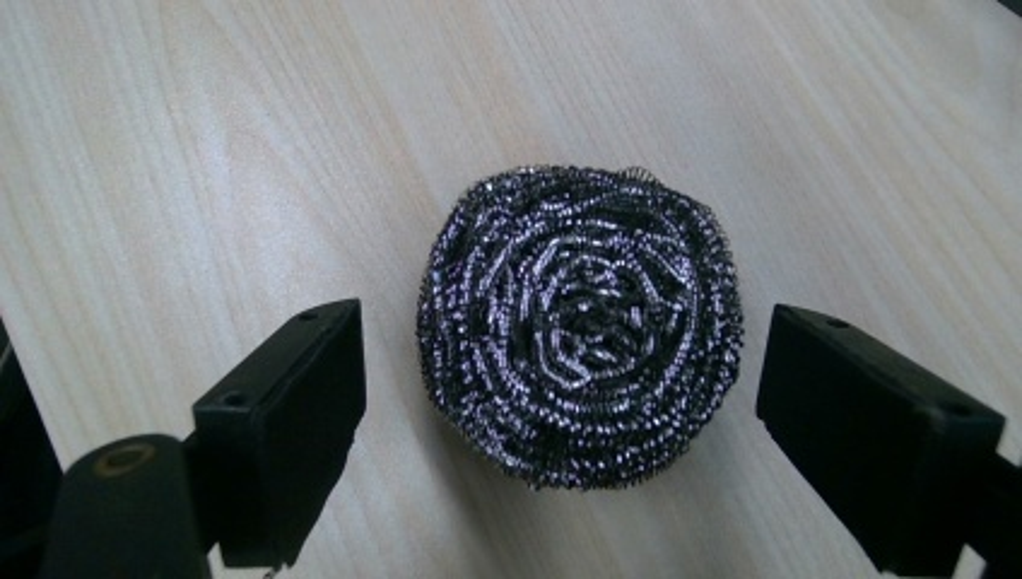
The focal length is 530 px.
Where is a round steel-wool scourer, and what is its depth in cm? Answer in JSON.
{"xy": [579, 307], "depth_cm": 8.7}
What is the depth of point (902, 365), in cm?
6.9
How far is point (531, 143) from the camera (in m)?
0.127
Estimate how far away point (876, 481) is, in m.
0.066
